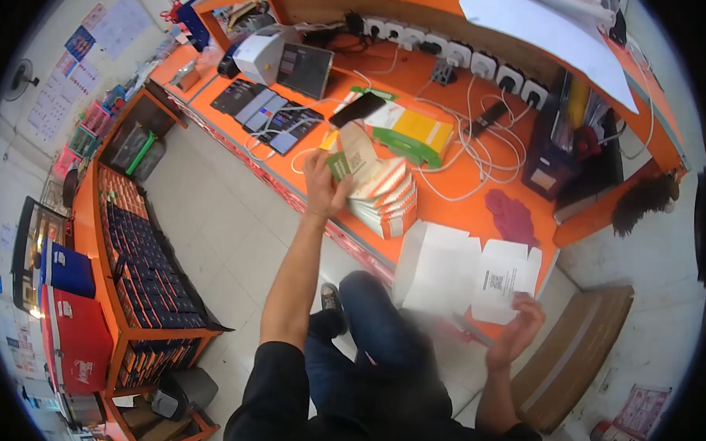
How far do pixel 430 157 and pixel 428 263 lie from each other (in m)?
0.247

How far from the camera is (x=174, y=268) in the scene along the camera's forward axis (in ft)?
4.472

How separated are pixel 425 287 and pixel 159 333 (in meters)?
1.258

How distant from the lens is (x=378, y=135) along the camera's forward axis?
567mm

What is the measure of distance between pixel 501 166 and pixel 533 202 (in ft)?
0.412

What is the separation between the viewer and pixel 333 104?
2.128 ft

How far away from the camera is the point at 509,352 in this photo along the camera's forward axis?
255 millimetres

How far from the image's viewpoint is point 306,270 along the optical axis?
40.7cm

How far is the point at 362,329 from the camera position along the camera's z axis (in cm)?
58.9

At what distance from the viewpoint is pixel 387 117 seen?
1.938ft

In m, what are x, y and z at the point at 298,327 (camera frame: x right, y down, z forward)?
(-0.084, 0.165, 0.339)

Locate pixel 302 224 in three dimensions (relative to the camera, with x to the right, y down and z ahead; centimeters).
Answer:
(-9.6, 0.8, 45.1)

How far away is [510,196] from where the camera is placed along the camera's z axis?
47.5 centimetres

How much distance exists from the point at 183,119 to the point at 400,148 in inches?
101.42

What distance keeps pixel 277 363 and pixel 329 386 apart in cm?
34.4

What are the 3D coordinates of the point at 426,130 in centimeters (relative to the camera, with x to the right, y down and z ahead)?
(18.5, -22.5, 55.3)

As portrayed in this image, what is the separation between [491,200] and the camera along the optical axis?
48.7 cm

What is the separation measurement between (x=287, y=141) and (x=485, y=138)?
1.795 feet
